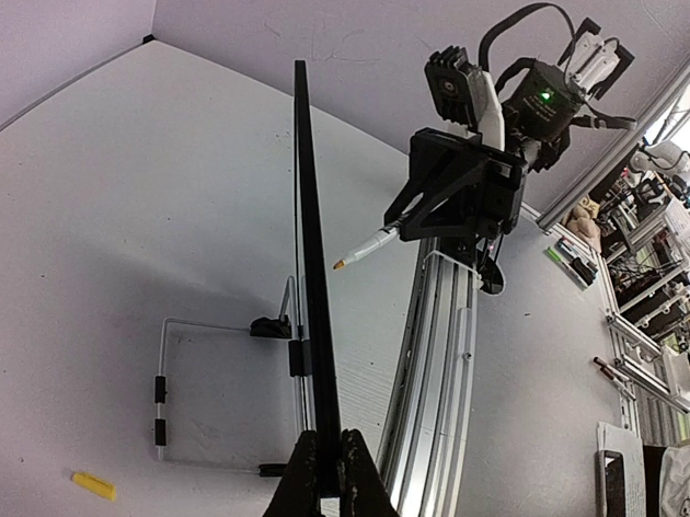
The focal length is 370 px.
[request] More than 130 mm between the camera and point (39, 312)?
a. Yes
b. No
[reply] a.
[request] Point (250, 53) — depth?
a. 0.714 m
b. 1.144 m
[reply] a.
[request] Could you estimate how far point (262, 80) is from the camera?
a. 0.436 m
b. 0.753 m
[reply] b.
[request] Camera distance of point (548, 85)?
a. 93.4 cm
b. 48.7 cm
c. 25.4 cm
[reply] c.
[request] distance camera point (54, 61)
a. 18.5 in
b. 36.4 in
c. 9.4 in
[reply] a.
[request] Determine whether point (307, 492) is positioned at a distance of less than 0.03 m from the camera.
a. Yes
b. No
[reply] b.
